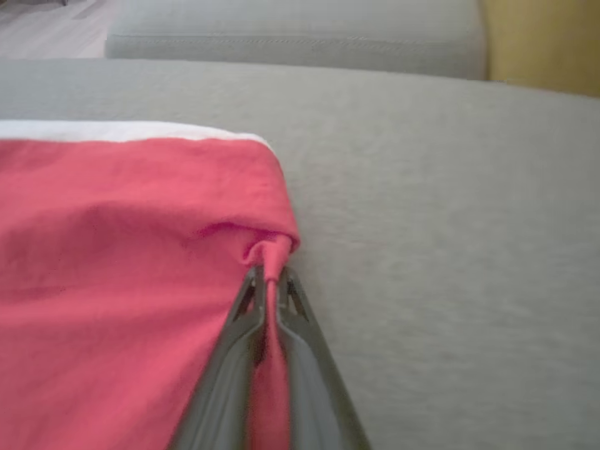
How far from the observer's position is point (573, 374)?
13.0 centimetres

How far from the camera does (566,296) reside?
152mm

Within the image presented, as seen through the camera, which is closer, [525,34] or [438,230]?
[438,230]

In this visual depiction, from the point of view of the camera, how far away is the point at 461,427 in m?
0.114

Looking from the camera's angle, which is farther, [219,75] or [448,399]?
[219,75]

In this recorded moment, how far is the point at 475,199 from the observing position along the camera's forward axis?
7.29 inches

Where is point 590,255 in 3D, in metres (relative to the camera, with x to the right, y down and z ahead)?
(0.150, 0.016, 0.168)

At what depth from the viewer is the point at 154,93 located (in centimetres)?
23.8

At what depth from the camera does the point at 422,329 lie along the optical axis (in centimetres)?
13.5

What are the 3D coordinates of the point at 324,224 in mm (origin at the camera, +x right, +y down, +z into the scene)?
(12, 0, 165)

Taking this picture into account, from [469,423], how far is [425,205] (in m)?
0.106

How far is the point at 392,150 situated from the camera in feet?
0.679

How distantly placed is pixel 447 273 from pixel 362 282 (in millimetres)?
42

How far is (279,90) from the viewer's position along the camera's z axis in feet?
0.821

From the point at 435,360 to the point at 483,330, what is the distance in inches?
1.07

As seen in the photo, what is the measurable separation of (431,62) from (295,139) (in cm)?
29.4

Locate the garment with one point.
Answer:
(55, 249)

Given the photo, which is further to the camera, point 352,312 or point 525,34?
point 525,34
